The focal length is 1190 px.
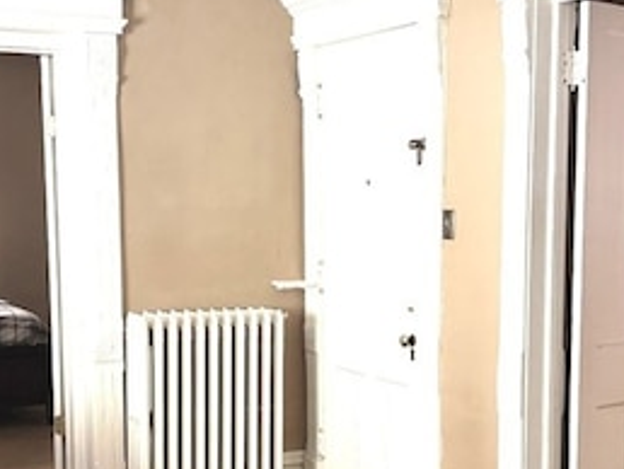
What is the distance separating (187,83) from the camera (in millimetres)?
5132

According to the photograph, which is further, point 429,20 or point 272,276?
point 272,276

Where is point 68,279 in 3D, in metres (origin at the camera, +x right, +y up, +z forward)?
(-1.02, -0.19, 4.98)

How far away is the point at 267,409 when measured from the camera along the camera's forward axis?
5.04 meters

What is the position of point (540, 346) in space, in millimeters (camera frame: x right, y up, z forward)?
(774, -382, 4035)

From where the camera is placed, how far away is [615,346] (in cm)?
413

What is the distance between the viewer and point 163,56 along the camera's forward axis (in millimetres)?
5082

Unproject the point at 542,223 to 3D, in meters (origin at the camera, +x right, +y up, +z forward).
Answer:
(0.77, 0.03, 4.00)

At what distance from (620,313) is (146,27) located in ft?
7.45

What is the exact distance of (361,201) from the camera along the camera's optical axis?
4.96 meters

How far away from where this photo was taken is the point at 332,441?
5204 mm

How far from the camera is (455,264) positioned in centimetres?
438

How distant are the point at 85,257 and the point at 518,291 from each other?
1867 millimetres

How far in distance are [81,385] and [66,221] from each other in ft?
2.26

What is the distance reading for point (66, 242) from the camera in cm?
499

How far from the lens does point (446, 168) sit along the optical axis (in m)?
4.42

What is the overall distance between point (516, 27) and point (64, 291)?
2182 mm

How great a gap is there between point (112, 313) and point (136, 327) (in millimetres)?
183

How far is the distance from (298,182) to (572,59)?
1.68 m
